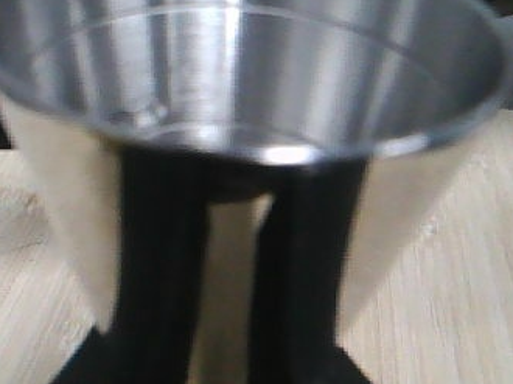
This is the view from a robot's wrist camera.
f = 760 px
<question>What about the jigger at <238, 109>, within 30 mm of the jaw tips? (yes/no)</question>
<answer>no</answer>
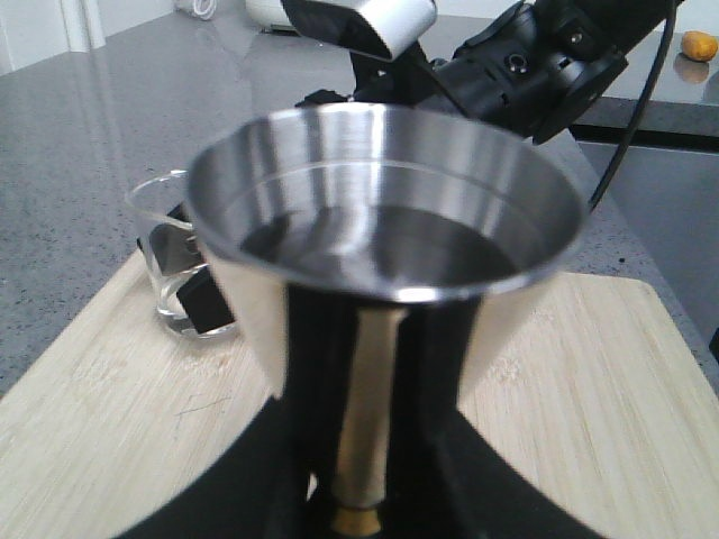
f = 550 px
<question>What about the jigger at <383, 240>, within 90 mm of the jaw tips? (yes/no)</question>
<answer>yes</answer>
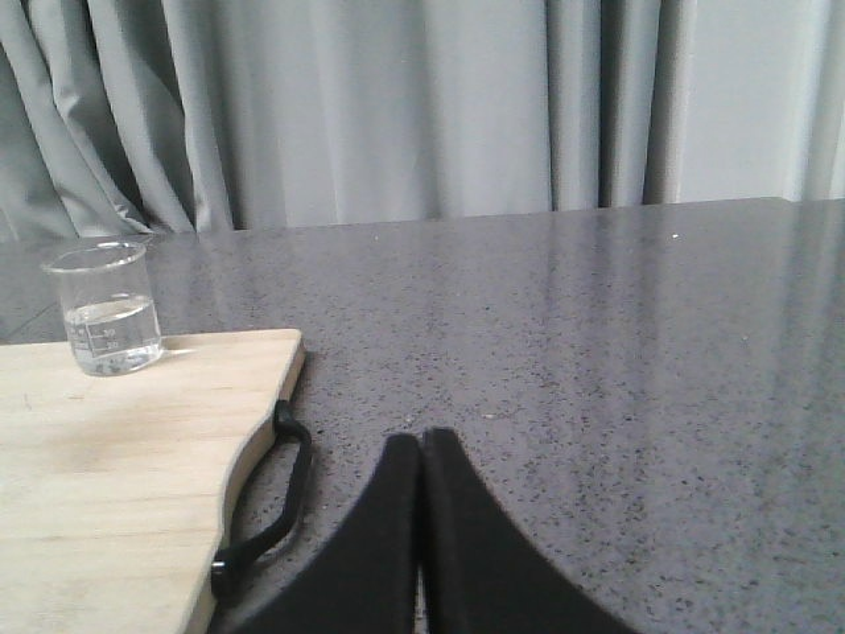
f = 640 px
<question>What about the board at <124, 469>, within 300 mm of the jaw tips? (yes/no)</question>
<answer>yes</answer>
